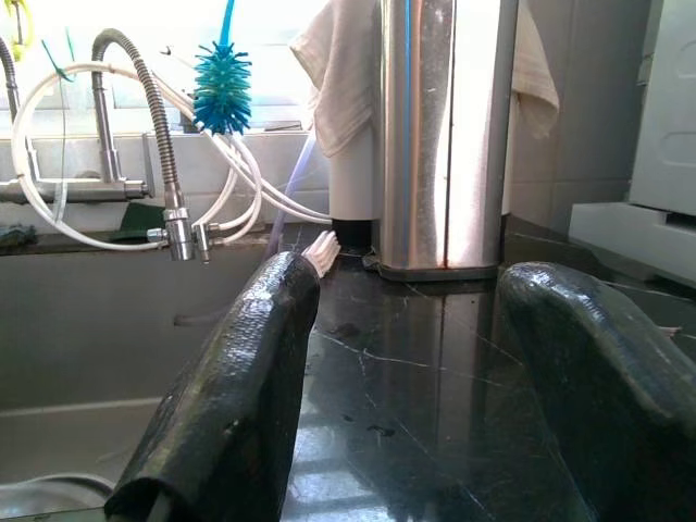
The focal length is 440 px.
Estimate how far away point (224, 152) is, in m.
0.476
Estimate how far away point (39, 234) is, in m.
0.544
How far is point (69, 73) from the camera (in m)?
0.481
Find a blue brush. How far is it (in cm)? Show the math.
Location: (223, 100)
Opposite edges: (222, 27), (222, 133)
Span in the image = 133 - 27 = 106 px
True span: about 10.6 cm
Distance = focal length * true span / span in the image = 440 * 10.6 / 106 = 44.0 cm
